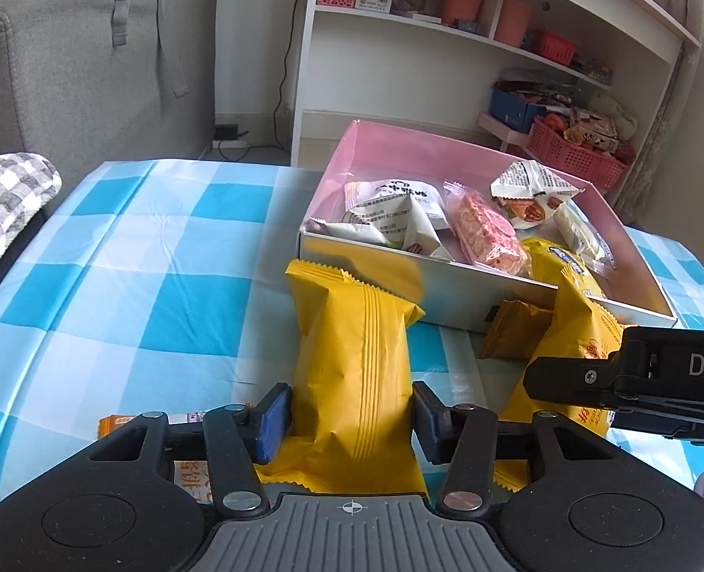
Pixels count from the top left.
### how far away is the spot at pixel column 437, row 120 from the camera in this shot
118.5cm

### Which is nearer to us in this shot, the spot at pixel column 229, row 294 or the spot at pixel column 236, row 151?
the spot at pixel column 229, row 294

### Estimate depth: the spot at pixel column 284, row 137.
103.6cm

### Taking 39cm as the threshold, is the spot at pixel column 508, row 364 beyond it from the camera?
no

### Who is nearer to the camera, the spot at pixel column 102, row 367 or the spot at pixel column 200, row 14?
the spot at pixel column 102, row 367

